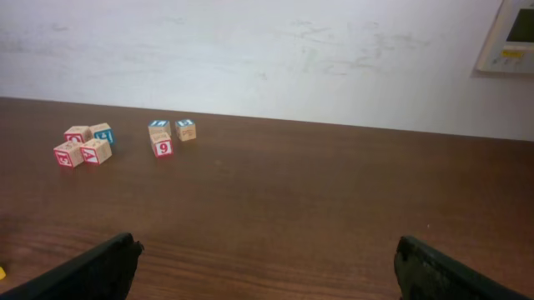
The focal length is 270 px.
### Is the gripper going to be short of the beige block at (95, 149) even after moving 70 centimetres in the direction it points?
No

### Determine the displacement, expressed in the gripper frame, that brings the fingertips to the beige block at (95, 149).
It's 27.0 centimetres left, 10.6 centimetres down and 31.4 centimetres forward.

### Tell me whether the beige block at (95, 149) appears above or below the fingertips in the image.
The beige block at (95, 149) appears above the fingertips in the image.

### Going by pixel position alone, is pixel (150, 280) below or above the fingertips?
In the picture, pixel (150, 280) is below the fingertips.

